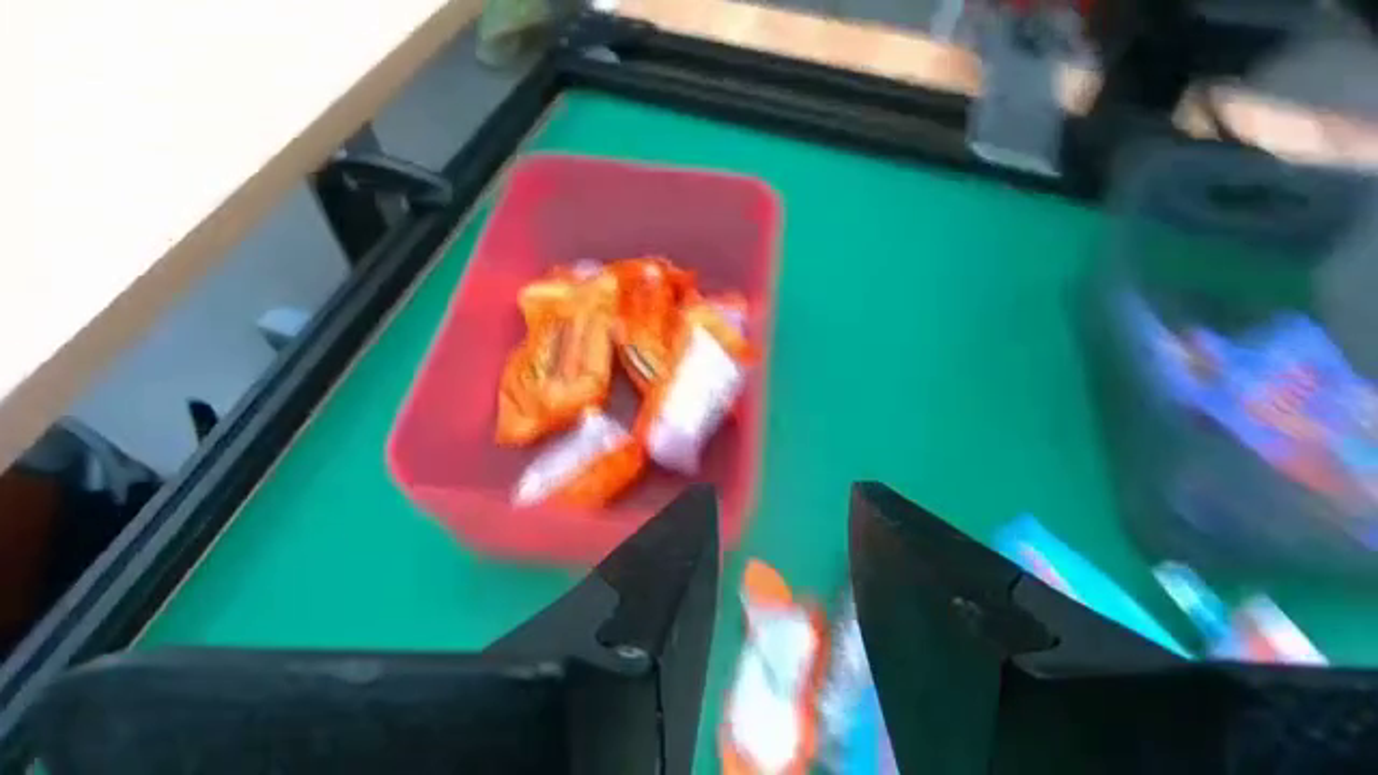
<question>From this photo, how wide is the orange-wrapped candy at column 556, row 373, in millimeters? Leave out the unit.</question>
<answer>48</answer>
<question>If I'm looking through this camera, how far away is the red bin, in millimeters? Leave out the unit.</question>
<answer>337</answer>
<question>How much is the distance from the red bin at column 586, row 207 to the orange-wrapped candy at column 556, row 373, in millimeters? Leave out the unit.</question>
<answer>86</answer>
